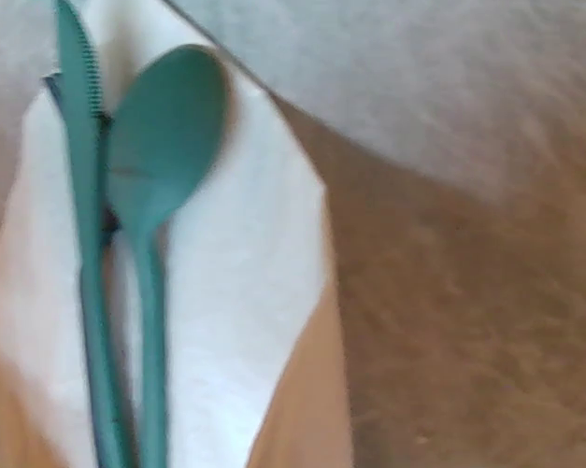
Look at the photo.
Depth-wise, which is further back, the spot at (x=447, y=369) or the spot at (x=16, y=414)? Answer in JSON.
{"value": "spot at (x=16, y=414)"}

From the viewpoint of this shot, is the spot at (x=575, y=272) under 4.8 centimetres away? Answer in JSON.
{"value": false}

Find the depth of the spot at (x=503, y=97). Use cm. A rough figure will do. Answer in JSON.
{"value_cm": 11}

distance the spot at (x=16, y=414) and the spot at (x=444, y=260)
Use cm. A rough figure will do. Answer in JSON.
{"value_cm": 18}

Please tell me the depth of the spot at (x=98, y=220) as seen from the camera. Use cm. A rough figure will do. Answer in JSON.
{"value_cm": 16}

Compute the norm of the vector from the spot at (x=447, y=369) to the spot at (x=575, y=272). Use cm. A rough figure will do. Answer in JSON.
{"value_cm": 3}

